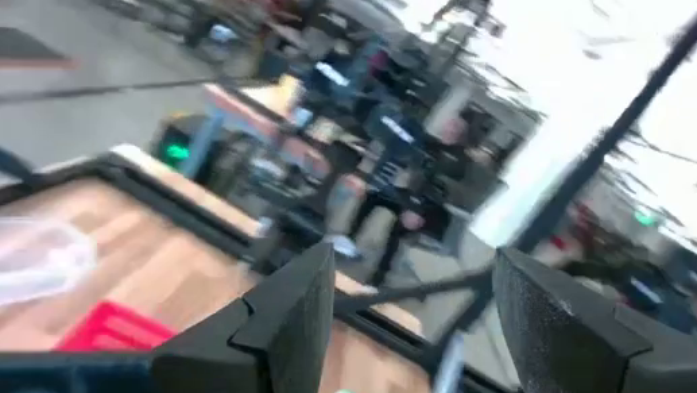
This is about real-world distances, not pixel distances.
**Question:** Between the spot at (256,138) and the spot at (283,116), what's the distance?
**Answer:** 0.15 m.

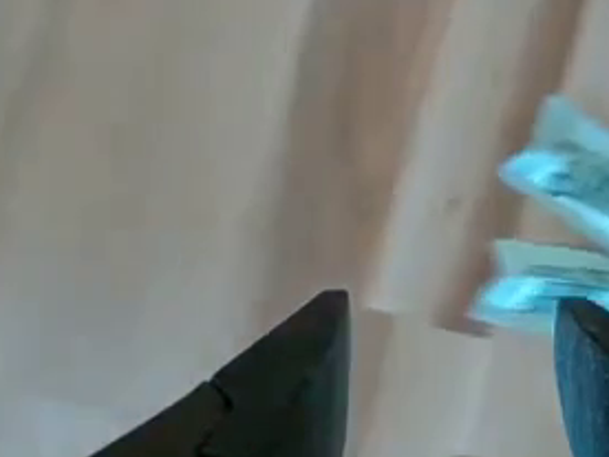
**Question:** Between the spot at (605,270) and the spot at (577,1), what's the distance?
**Answer:** 0.09 m.

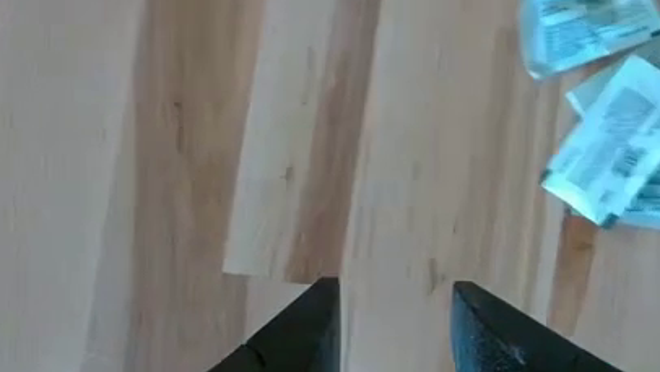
**Question:** Between the spot at (623,12) and the spot at (642,262), what's the distance?
**Answer:** 0.10 m.

